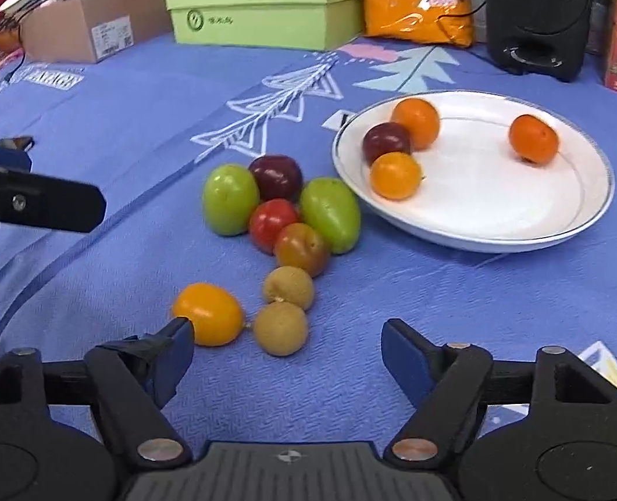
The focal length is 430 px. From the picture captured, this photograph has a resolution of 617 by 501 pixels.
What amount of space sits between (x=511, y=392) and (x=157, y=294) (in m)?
0.197

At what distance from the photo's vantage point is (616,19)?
322mm

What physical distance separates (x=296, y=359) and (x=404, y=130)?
0.177m

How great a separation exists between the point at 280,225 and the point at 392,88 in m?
0.242

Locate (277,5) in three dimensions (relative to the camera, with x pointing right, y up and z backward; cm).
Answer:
(-3.7, 30.7, -48.3)

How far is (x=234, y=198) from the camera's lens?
25.0cm

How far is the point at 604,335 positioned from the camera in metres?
0.183

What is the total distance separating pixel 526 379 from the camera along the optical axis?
83 millimetres

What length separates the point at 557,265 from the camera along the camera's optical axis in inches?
8.76

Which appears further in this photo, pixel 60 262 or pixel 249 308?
pixel 60 262

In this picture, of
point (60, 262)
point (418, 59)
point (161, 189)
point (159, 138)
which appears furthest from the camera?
point (418, 59)

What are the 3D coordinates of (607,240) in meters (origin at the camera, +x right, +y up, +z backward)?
(0.193, 0.003, -0.232)

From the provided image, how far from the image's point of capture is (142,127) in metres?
0.386

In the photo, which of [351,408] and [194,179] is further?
[194,179]

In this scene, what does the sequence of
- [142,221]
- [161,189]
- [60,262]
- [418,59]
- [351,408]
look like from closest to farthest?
[351,408], [60,262], [142,221], [161,189], [418,59]

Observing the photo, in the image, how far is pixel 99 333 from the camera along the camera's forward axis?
0.214 meters

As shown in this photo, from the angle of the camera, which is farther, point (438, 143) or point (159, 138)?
point (159, 138)

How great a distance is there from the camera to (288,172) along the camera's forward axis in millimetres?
277

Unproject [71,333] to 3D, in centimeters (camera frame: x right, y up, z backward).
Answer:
(-13.2, -4.9, -21.5)

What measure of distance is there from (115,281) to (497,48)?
1.483 ft

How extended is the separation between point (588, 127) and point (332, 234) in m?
0.279

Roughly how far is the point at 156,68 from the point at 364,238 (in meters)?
0.426

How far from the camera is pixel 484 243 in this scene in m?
0.210
